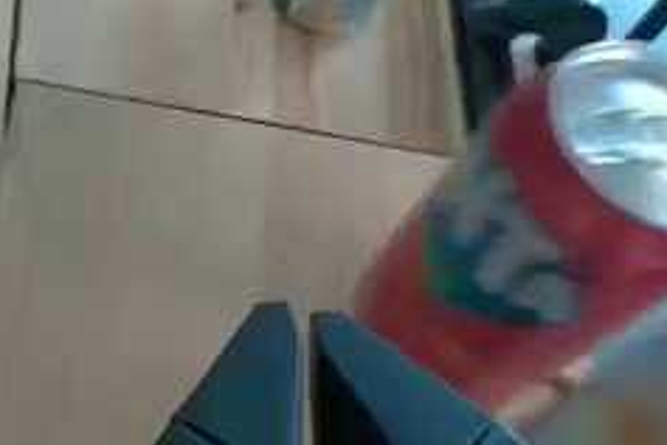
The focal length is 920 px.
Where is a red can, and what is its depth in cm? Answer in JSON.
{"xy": [578, 218], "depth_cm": 20.8}
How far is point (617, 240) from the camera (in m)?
0.20
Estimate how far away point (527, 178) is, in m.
0.21
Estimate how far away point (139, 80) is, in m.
0.40
